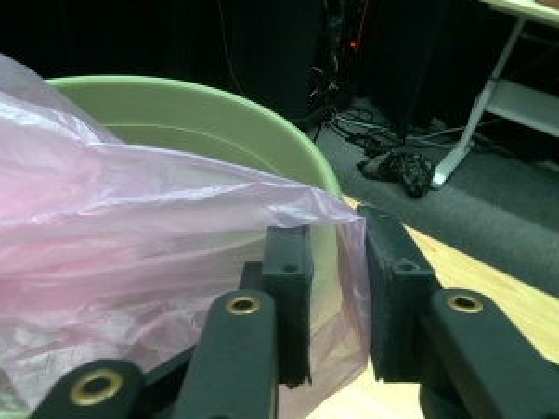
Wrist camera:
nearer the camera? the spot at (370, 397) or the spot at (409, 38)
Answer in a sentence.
Between the spot at (409, 38) and the spot at (370, 397), the nearer to the camera turns out to be the spot at (370, 397).
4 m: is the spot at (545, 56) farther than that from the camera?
no
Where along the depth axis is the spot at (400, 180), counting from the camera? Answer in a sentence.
The spot at (400, 180) lies at roughly 1.61 m from the camera.
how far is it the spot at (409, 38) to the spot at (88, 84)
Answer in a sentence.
The straight-line distance between the spot at (409, 38) and the spot at (88, 84) is 1.60 m.
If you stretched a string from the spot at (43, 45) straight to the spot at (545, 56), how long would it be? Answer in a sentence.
The spot at (545, 56) lies at a distance from the spot at (43, 45) of about 1.86 m.
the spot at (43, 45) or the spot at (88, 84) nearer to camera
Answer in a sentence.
Between the spot at (43, 45) and the spot at (88, 84), the one that comes first in depth is the spot at (88, 84).
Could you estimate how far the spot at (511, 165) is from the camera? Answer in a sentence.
The spot at (511, 165) sits 1.88 m from the camera.
